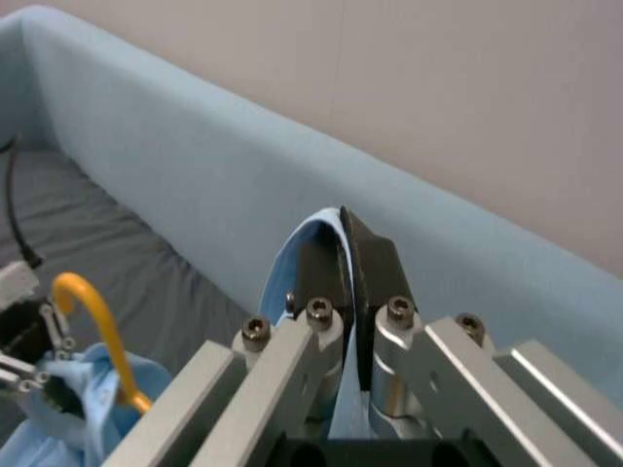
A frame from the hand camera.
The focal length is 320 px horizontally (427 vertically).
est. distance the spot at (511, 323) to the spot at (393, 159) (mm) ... 328
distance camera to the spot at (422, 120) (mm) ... 631
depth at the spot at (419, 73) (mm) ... 608
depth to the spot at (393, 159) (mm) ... 689
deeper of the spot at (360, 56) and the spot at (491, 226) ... spot at (360, 56)
